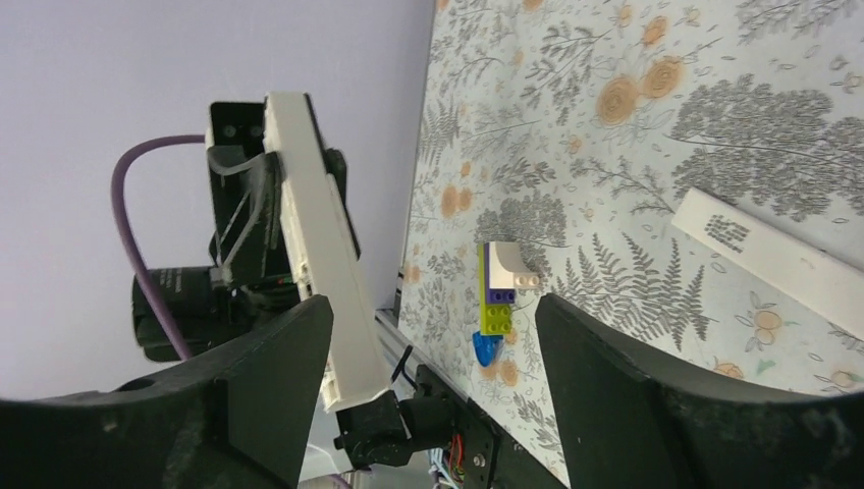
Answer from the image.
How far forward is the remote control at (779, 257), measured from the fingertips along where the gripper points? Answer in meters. About 0.074 m.
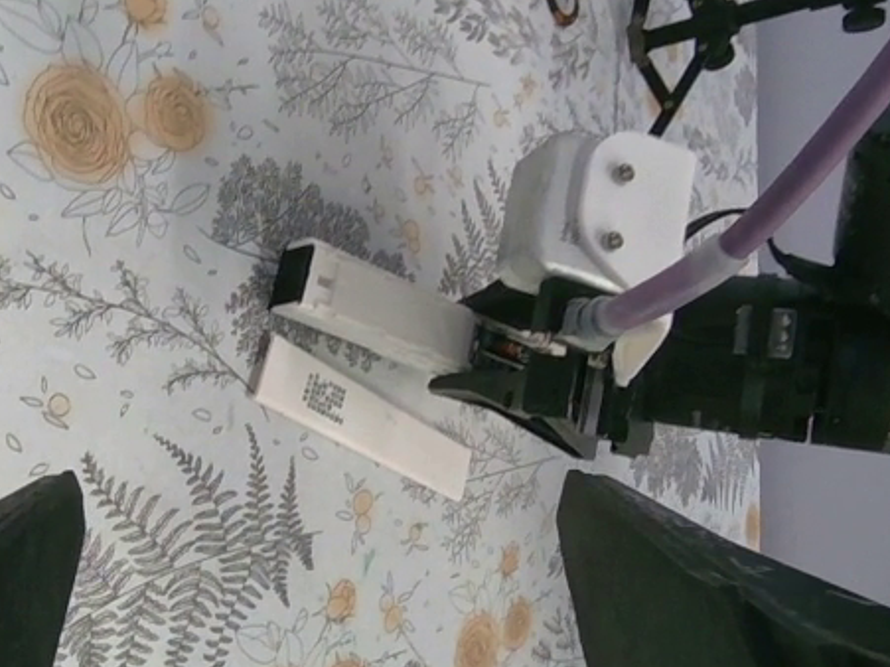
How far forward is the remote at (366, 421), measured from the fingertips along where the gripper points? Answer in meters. About 0.153 m.
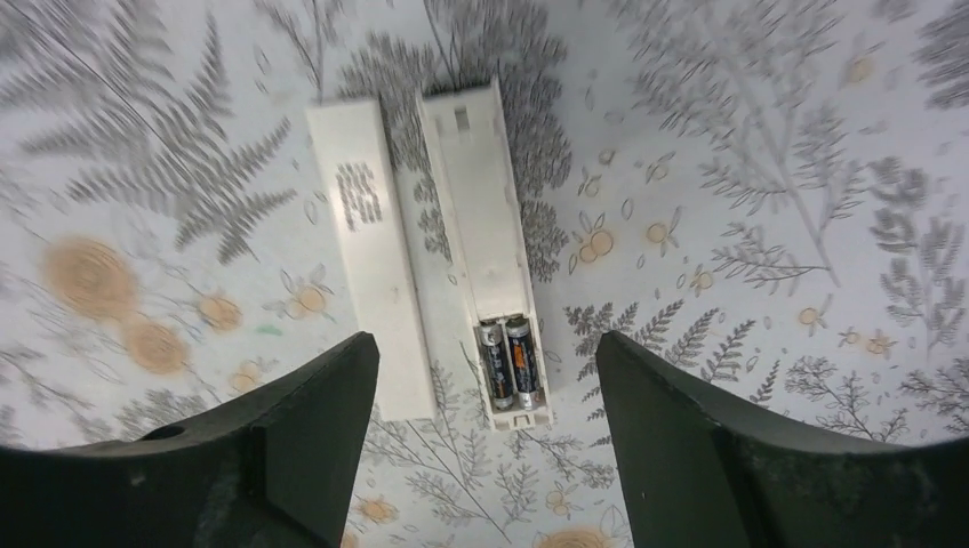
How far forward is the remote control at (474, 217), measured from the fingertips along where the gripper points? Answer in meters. About 0.056 m.
